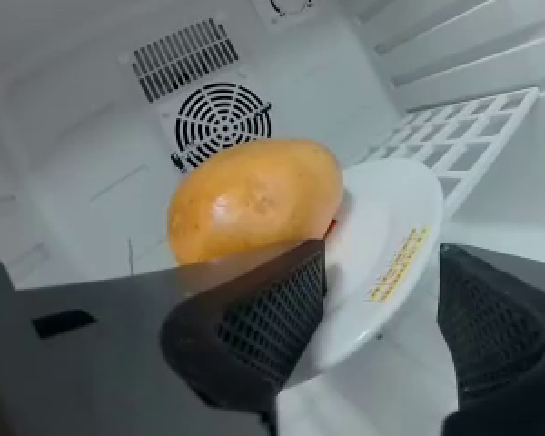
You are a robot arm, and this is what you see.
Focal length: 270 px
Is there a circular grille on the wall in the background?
Yes, a circular grille is visible on the back wall.
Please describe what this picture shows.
The jaws of a gripper are positioned around the edge of a white plate holding an orange-brown, potato-like object inside a white compartment with a vent and a round fan grille.
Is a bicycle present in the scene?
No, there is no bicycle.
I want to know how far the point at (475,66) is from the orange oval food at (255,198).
0.198 metres
